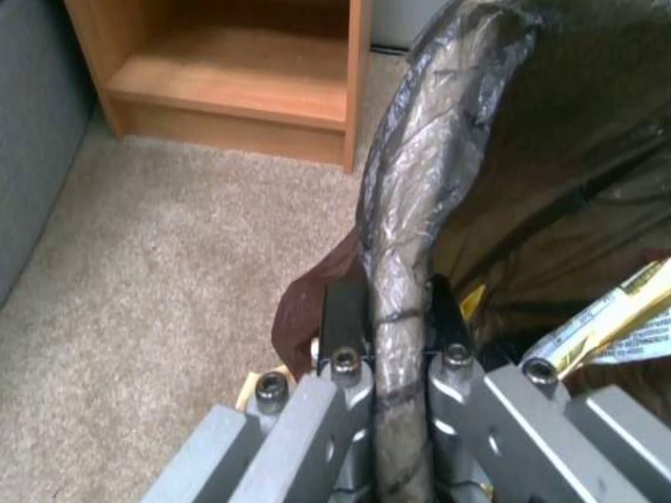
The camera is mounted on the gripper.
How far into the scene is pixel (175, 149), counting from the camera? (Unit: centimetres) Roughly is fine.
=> 63 centimeters
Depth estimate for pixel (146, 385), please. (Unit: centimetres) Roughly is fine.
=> 42 centimeters
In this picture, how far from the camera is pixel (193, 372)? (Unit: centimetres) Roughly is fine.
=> 43 centimeters
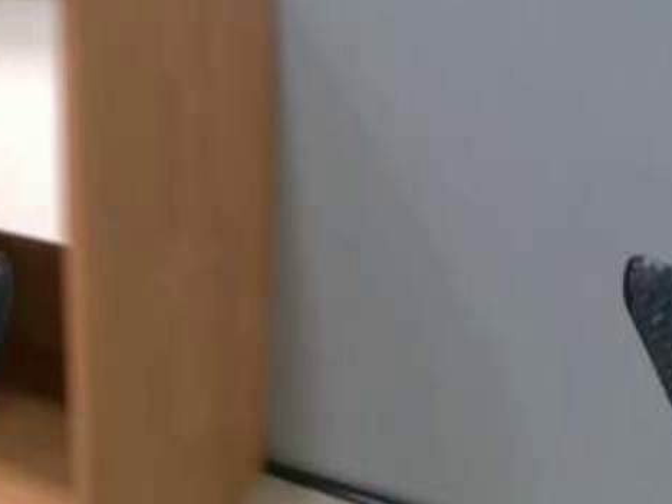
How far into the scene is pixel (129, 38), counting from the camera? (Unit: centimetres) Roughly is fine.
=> 51 centimeters
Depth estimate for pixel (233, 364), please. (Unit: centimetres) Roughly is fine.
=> 73 centimeters
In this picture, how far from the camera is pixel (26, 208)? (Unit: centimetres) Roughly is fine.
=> 49 centimeters
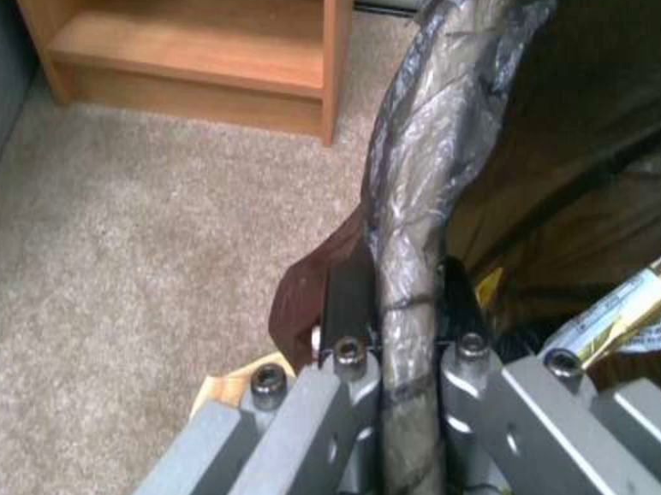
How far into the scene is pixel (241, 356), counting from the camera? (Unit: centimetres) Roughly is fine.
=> 44 centimeters
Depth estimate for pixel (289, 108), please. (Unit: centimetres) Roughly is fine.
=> 58 centimeters
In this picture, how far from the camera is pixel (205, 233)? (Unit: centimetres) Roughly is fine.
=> 52 centimeters
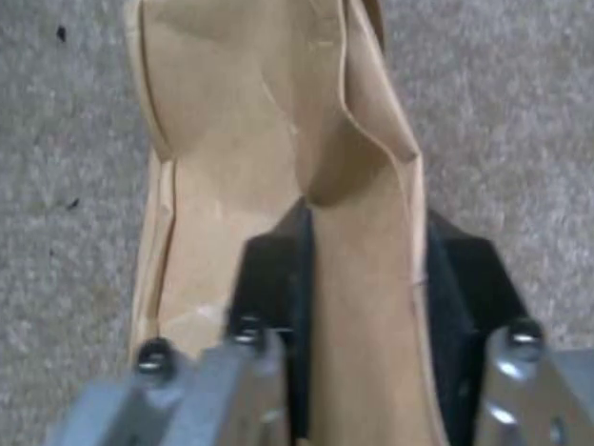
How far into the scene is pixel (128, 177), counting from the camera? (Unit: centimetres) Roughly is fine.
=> 16 centimeters
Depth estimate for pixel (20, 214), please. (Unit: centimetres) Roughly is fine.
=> 15 centimeters
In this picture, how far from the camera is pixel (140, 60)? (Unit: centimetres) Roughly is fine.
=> 14 centimeters
